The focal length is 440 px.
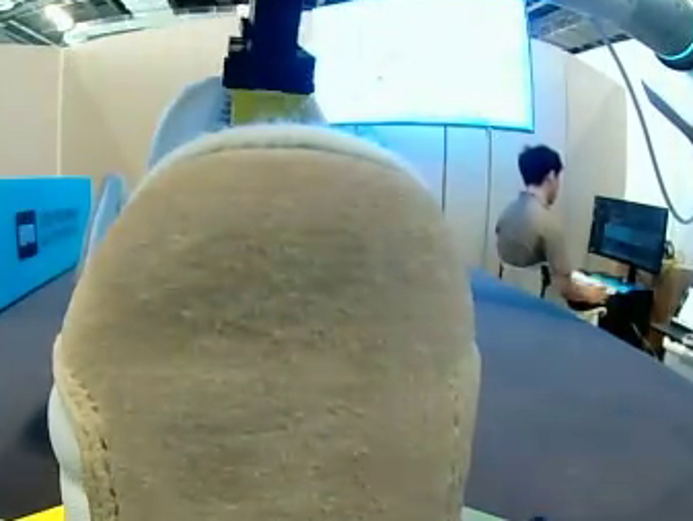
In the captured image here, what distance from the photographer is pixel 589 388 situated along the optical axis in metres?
0.276

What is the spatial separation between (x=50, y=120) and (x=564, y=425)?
9.777ft

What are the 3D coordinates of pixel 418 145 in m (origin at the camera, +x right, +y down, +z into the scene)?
(0.397, -0.621, 2.270)

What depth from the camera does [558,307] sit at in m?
0.494

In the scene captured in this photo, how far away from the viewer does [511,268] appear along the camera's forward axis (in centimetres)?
208.2

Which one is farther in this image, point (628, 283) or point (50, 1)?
point (50, 1)

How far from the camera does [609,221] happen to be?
230.5 centimetres

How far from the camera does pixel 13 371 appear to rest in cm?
22.1

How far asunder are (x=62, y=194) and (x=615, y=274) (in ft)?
9.122

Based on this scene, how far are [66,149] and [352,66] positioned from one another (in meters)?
1.825

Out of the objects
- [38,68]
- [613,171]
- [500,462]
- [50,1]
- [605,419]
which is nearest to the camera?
[500,462]

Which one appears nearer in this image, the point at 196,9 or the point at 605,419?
the point at 605,419

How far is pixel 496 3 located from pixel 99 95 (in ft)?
7.361

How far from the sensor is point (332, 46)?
6.500ft

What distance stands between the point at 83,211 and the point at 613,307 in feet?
7.334

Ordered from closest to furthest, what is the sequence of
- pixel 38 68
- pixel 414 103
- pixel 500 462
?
1. pixel 500 462
2. pixel 414 103
3. pixel 38 68

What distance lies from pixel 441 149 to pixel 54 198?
6.757ft

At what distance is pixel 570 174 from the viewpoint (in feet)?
7.696

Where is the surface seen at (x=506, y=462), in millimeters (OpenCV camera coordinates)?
(82, 92, 184)

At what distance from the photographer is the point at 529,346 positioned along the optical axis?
0.350 m

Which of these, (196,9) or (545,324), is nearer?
(545,324)

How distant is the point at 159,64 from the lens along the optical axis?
7.280ft

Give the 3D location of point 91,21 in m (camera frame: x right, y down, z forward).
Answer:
(-2.817, -3.052, 4.013)
